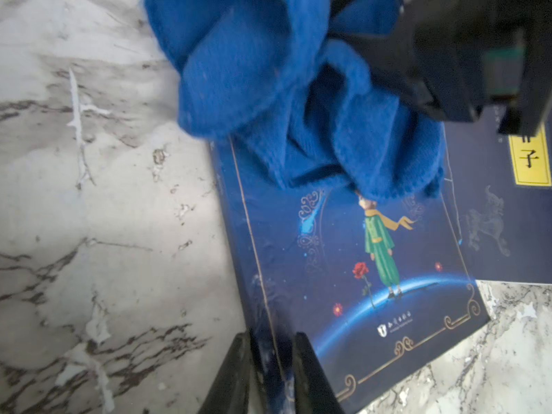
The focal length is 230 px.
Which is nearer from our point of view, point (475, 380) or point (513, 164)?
point (475, 380)

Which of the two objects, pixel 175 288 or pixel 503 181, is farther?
pixel 503 181

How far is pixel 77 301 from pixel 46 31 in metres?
0.099

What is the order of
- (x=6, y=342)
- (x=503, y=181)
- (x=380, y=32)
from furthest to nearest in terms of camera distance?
(x=503, y=181) → (x=380, y=32) → (x=6, y=342)

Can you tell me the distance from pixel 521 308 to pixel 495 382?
76 millimetres

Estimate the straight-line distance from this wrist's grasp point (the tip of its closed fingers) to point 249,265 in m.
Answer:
0.029

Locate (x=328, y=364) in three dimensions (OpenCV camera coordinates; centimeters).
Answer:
(2.4, 6.8, 10.9)

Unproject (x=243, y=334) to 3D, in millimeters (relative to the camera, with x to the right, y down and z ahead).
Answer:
(-13, 47, 90)

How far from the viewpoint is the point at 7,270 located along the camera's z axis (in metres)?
0.070

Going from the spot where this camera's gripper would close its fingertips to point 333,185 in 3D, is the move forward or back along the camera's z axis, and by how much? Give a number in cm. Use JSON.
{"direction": "forward", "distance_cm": 2.3}

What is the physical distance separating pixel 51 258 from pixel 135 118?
59 millimetres

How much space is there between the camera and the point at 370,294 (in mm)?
124

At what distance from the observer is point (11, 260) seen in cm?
7.1

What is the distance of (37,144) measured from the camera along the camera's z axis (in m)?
0.080

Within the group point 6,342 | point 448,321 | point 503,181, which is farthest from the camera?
point 503,181

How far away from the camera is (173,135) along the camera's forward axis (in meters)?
0.103

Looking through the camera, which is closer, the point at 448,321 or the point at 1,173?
the point at 1,173

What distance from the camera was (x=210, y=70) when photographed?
0.084 meters

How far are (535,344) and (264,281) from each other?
0.852 ft

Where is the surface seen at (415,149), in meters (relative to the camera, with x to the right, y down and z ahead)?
(0.064, -0.025, 0.110)

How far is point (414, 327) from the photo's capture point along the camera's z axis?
0.136 meters

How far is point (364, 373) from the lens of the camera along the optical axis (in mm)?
117

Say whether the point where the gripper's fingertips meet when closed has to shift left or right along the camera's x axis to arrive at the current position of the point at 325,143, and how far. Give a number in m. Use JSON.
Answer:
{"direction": "right", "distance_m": 0.027}

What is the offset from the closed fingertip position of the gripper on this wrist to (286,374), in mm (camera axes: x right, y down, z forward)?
(9, 16, 4)

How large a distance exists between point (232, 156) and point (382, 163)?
0.071m

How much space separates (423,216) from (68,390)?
18.9cm

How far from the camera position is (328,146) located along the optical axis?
0.109m
